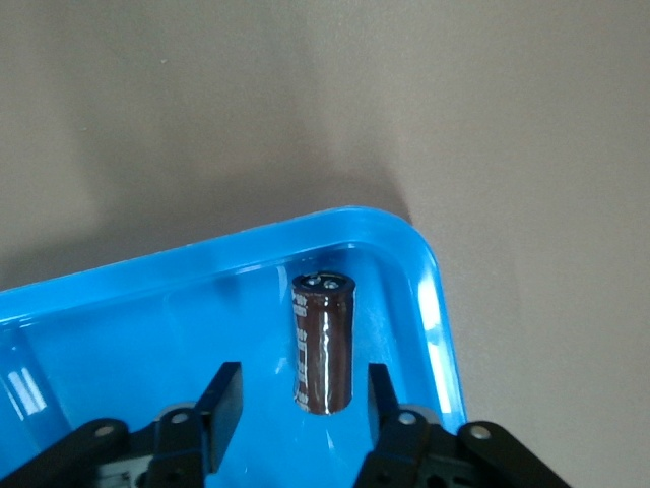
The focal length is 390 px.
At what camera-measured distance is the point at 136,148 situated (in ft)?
0.60

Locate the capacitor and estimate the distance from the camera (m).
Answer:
[323,341], 0.172 m

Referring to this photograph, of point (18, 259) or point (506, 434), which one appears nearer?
point (506, 434)

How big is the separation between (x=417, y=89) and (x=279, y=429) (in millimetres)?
190

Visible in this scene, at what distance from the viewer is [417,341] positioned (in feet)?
0.56

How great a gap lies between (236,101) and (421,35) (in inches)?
3.38

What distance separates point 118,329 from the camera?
205mm

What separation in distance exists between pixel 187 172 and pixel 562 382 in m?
0.22

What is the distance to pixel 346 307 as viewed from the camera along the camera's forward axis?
17.2 cm

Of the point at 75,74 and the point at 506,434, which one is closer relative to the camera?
the point at 506,434

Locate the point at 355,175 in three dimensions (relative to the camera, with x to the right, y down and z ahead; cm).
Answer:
(1.3, -3.4, 18.4)

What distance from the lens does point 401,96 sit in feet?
0.57

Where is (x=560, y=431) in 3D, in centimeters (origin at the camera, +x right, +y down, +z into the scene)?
(12.9, 10.2, 21.8)

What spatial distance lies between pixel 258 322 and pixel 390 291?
2.72 inches

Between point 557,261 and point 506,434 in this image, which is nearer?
point 506,434

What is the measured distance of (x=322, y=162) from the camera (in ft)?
0.60

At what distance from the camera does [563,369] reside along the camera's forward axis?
0.21 metres

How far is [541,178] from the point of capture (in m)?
0.18
